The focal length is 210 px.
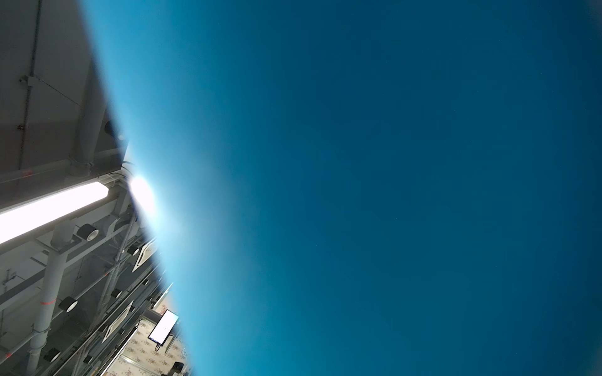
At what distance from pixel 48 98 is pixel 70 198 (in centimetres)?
247.4

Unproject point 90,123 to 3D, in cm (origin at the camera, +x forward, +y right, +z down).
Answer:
(183.1, -173.7, -54.4)

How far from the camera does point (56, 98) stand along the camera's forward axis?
2.130 meters

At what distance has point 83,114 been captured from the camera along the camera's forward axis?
1.784 meters

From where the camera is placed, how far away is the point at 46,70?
1947 millimetres

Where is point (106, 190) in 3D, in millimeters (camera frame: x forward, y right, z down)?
(669, -584, 1)

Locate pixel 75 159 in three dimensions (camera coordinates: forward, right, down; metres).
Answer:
(1.941, -1.982, -0.261)

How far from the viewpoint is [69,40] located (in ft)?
6.438

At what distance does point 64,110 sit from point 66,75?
1.180 ft

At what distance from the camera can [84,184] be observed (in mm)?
626

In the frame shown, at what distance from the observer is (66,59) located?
2017mm

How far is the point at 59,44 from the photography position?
191.8 cm

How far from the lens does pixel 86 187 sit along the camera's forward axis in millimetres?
625

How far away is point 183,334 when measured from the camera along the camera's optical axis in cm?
9.2
